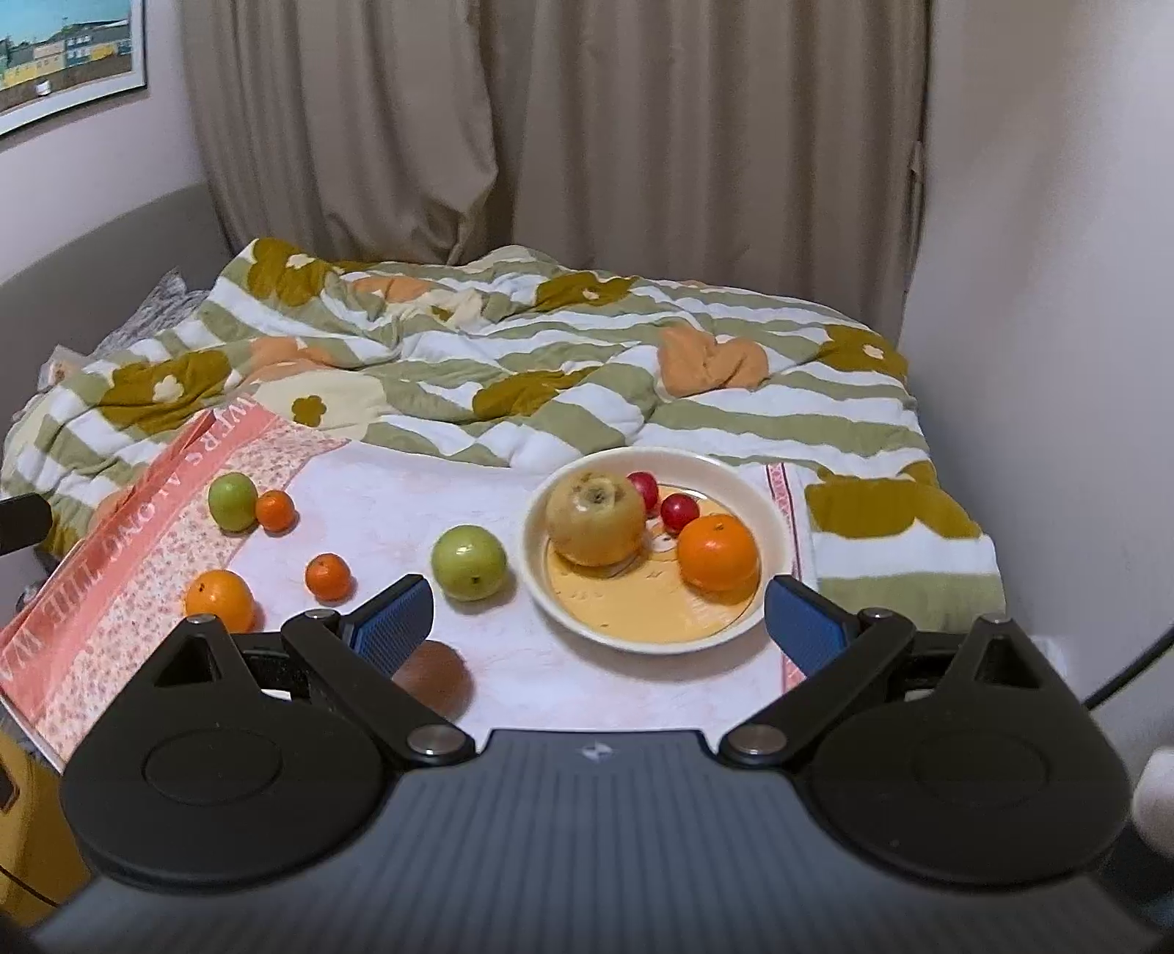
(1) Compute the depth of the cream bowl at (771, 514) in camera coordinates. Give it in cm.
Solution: Roughly 40.4 cm.
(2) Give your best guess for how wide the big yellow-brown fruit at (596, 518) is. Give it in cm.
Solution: Roughly 7.1 cm.
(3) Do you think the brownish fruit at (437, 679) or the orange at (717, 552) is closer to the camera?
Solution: The brownish fruit.
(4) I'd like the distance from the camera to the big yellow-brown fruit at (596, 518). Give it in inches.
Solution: Roughly 14.6 in.
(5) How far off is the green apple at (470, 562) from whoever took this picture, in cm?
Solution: Roughly 35.8 cm.
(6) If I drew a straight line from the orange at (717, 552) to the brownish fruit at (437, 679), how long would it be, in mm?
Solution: Roughly 199 mm.
